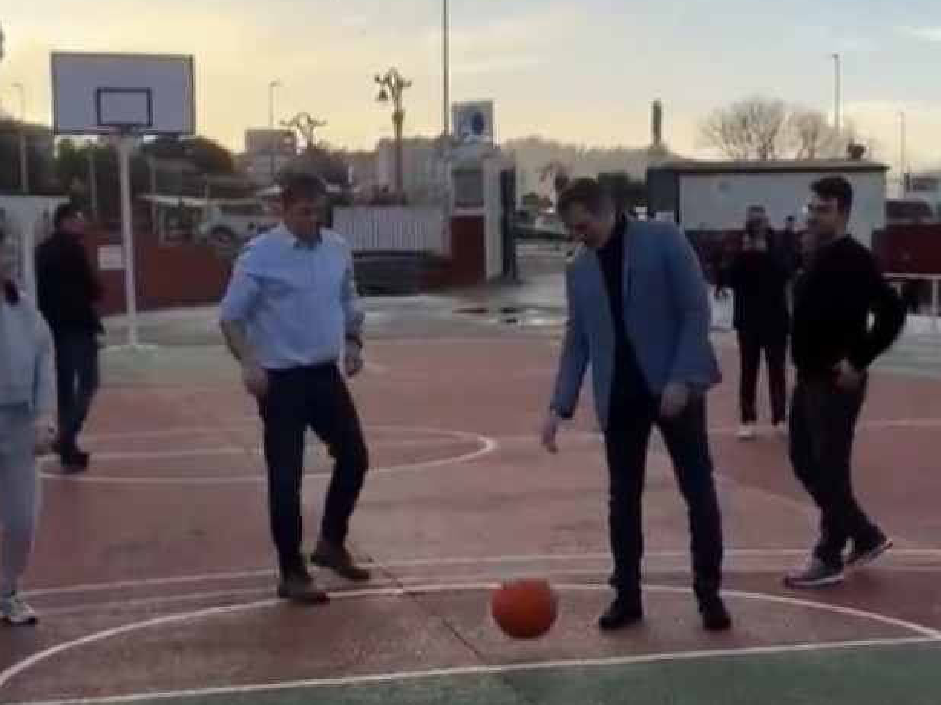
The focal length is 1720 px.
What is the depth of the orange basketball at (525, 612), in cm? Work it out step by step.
Edge pixels: (490, 607), (559, 607)
Physical size ≈ 26.8 cm
Size in pixels = 559 - 490 = 69 px
Depth = focal length × physical size / size in pixels = 1720 × 26.8 / 69 = 668.1 cm
